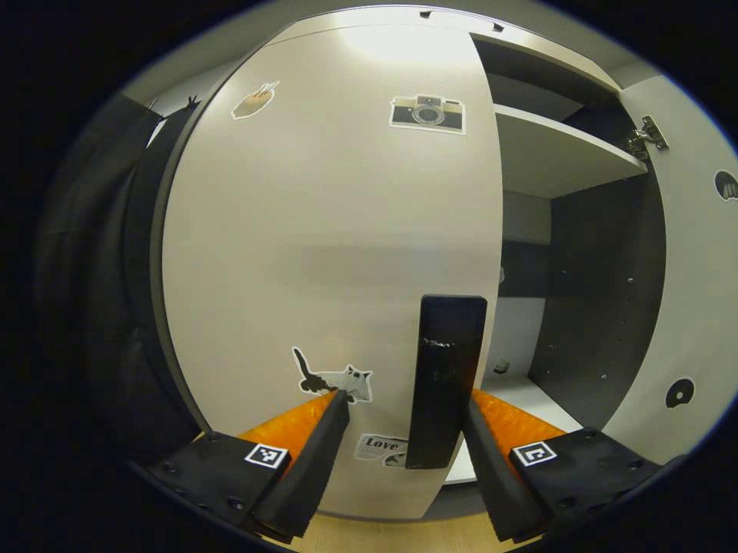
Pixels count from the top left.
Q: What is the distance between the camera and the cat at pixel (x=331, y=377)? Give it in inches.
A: 6.0
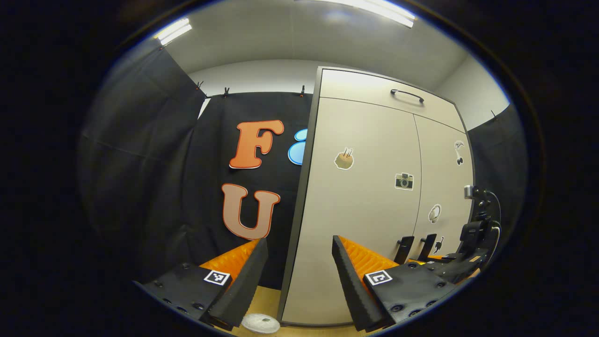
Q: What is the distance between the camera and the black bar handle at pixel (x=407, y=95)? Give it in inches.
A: 12.8
